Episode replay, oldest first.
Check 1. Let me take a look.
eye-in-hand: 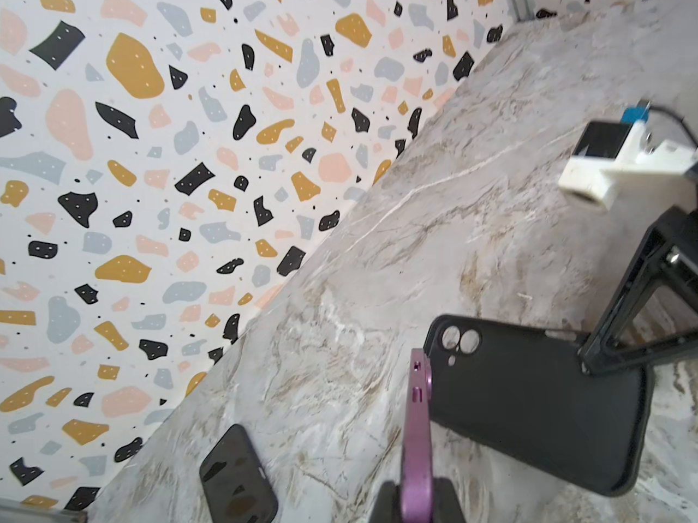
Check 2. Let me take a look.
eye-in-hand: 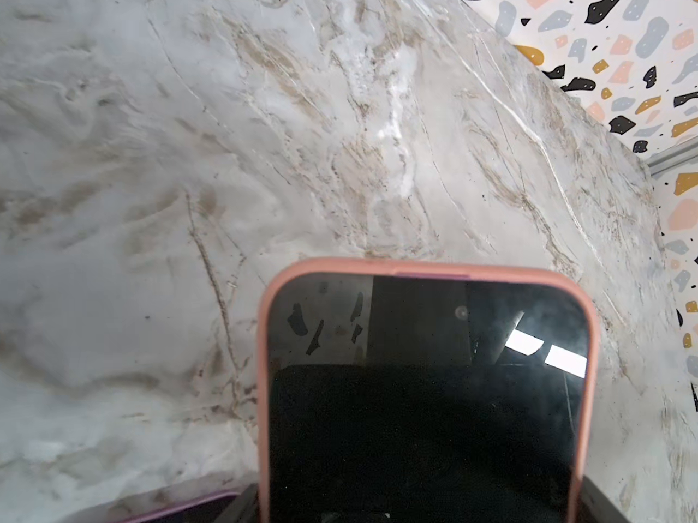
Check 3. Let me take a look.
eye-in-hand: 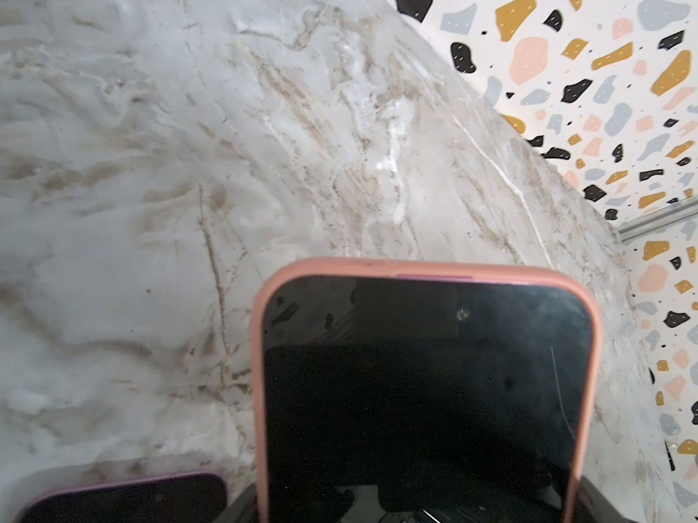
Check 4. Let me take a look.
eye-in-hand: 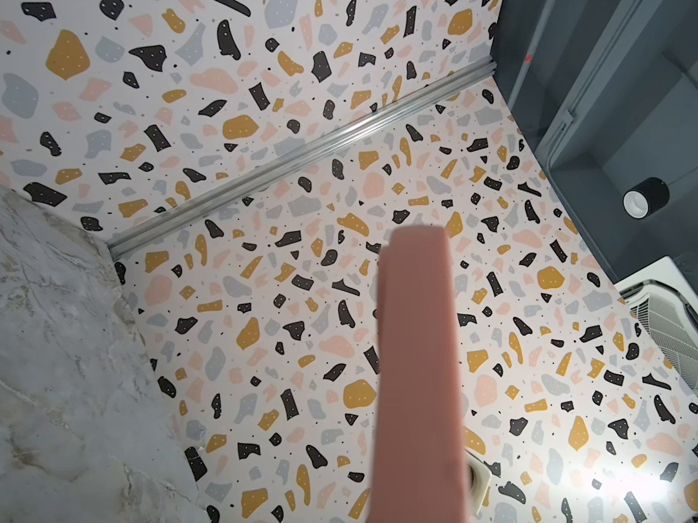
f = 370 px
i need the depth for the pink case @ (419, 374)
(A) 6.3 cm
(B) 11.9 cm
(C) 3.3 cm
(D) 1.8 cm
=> A
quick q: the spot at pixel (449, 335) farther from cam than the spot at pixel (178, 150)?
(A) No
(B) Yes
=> A
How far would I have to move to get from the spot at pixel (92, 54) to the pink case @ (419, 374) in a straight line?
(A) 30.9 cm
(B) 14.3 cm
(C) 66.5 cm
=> C
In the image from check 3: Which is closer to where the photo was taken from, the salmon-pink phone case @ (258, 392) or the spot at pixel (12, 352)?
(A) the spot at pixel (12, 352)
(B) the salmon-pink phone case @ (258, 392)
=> B
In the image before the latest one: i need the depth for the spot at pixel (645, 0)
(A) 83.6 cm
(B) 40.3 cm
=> B
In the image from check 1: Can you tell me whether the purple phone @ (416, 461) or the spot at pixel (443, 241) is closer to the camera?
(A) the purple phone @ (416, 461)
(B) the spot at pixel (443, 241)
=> A
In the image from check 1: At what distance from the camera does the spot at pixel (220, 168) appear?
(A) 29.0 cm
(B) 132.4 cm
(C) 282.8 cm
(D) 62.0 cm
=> D
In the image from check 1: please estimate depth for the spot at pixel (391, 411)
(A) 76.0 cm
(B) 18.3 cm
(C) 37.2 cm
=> C
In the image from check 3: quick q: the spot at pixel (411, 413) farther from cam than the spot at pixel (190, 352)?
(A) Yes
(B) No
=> B
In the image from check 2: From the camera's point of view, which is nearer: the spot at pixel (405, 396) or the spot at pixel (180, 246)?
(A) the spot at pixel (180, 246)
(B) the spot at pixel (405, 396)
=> B
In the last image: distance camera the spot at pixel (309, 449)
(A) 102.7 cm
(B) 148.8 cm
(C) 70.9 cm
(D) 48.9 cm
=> C
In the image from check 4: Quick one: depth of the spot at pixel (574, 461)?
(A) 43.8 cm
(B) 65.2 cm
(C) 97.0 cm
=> B
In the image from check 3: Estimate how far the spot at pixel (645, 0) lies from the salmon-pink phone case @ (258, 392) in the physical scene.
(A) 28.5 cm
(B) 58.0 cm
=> B
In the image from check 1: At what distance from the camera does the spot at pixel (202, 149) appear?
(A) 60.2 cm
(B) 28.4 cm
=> A
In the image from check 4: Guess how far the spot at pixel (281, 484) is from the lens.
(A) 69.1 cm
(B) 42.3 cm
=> A
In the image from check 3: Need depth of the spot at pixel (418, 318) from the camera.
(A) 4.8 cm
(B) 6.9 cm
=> B
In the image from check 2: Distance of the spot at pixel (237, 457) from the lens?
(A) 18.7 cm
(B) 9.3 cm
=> A
